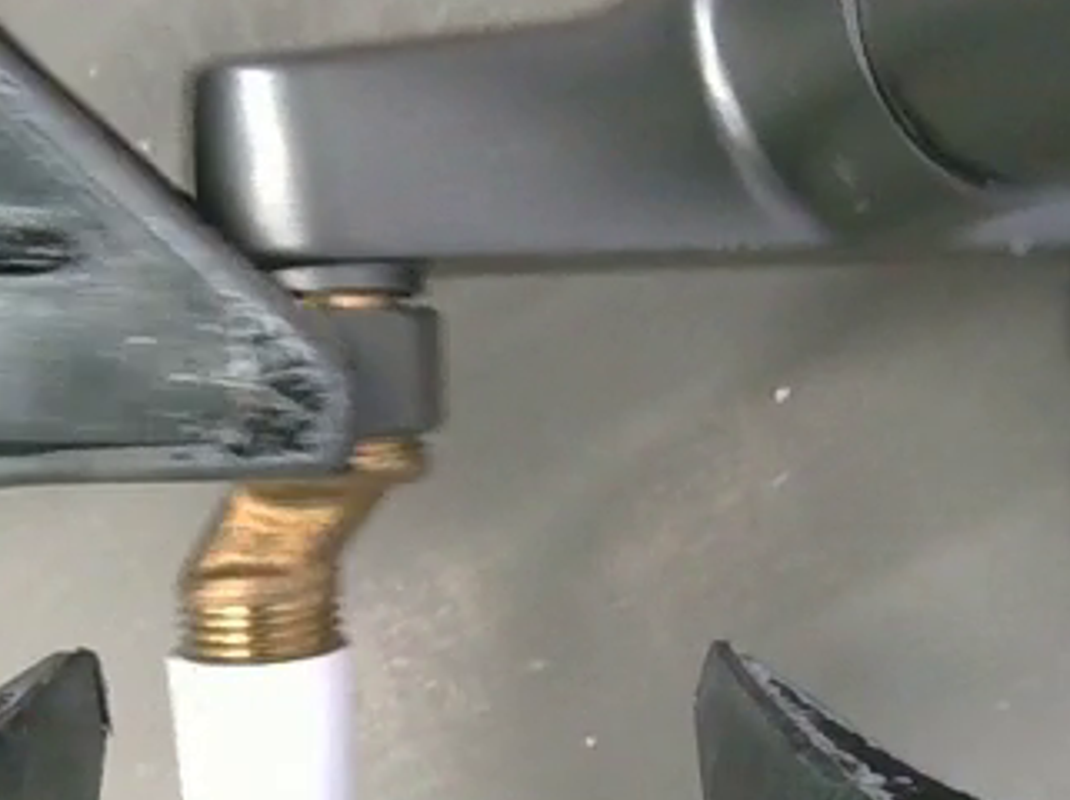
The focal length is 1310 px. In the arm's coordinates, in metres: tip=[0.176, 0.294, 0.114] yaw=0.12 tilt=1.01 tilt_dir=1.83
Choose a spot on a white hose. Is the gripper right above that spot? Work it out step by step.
White hose: at (261, 731)
Going straight down, the gripper lands at: (524, 681)
Gap right in the image ≈ -0.018 m
Gap up in the image ≈ -0.006 m
Image right, in the arm's axes = (cos(yaw), sin(yaw)) = (cos(0.12), sin(0.12)) = (0.993, 0.120)
Image up, in the arm's axes = (-sin(yaw), cos(yaw)) = (-0.120, 0.993)
Move = gap right × image right + gap up × image up = -0.018 × (0.993, 0.120) + (-0.006) × (-0.120, 0.993) = (-0.017, -0.008) m
Goal = tip + move = (0.176, 0.294) + (-0.017, -0.008) = (0.159, 0.286) m
Distance to move = √((-0.017)² + (-0.008)²) = 0.019 m
Lined up (within 0.02 m)? 0.019 < 0.02, so yes
